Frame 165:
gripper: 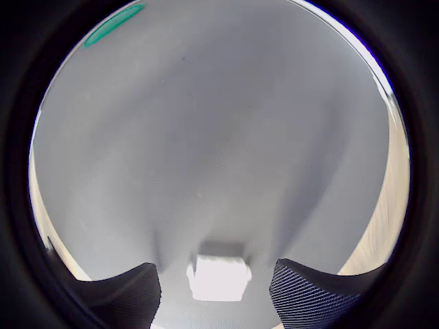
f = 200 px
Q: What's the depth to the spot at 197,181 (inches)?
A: Approximately 3.4 inches.
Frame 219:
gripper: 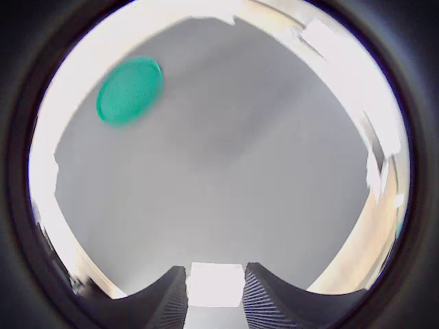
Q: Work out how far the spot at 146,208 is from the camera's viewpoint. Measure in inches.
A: It's 6.5 inches away.
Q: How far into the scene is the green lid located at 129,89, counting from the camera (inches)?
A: It's 6.6 inches away.
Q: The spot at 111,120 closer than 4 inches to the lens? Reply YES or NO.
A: NO.
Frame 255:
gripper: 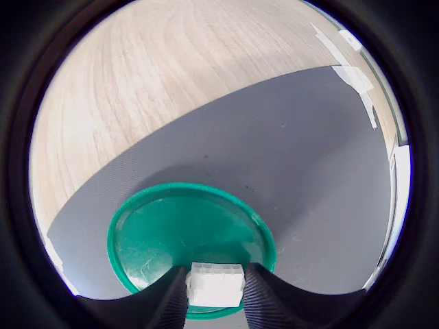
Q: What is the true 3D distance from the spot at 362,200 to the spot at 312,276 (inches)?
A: The distance is about 3.3 inches.
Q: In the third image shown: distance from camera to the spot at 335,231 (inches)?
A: Its depth is about 4.7 inches.
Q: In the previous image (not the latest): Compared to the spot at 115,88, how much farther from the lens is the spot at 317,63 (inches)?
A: by 2.5 inches
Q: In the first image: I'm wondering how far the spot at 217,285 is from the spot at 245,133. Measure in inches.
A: That's roughly 2.9 inches.
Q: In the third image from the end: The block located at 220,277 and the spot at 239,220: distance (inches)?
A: About 1.2 inches, straight-line.
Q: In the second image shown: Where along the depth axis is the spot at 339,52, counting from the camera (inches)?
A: Roughly 7.3 inches from the viewpoint.
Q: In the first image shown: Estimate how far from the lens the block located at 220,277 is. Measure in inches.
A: Around 3.0 inches.
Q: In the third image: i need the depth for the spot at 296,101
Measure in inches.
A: 4.6 inches or so.
